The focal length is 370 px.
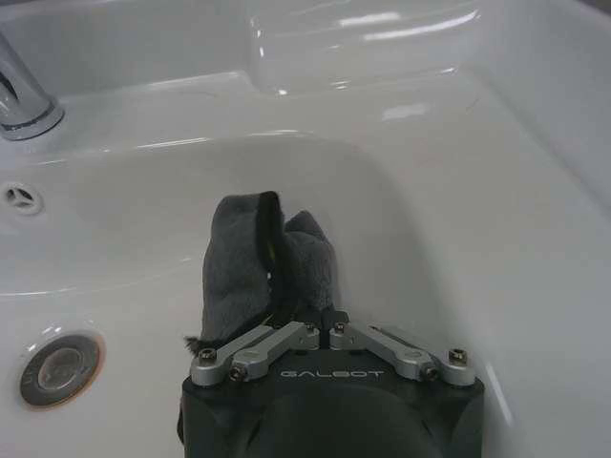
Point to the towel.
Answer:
(259,262)

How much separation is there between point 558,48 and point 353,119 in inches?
5.37

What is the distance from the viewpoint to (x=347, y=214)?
0.837 feet

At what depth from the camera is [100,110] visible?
1.047ft

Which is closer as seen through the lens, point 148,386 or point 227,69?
point 148,386

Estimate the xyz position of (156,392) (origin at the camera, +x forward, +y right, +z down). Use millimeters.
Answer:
(289, -113, 125)

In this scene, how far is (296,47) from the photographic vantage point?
0.315 meters

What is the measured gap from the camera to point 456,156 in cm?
24.0

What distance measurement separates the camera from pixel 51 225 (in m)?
0.303

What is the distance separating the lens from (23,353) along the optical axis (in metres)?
0.316

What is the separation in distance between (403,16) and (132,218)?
0.280 m

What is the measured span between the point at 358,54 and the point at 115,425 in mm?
352

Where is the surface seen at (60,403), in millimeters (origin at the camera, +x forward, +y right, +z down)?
(293, -190, 136)

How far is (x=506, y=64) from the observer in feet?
0.889

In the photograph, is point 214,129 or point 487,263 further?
point 214,129

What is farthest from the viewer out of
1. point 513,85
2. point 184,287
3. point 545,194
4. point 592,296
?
point 184,287

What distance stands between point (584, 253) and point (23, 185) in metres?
0.368

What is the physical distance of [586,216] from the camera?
0.644 feet
